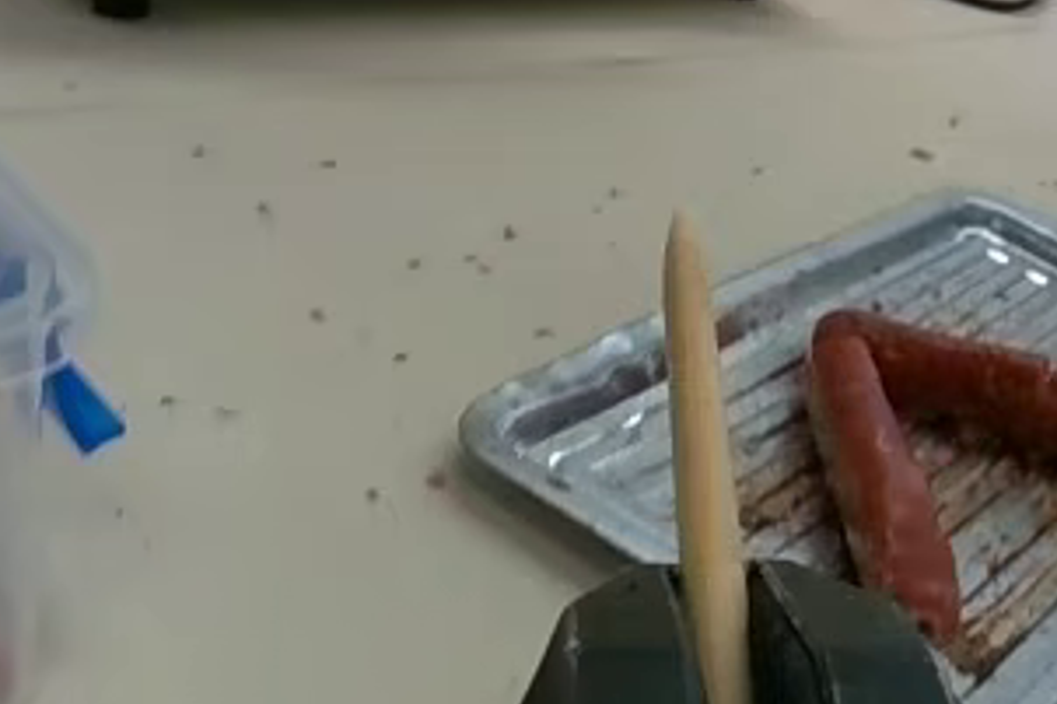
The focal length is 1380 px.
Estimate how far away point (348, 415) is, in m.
0.262
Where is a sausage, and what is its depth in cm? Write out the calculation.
Location: (883, 502)
Opposite edges: (838, 500), (923, 469)
Size in the image = sqrt((923 - 838)**2 + (500 - 469)**2) = 90 px
Real size ~ 1.8 cm
Depth = focal length * real size / size in the image = 1380 * 1.8 / 90 = 27.6 cm
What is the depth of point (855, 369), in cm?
29.7
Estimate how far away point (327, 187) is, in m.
0.345
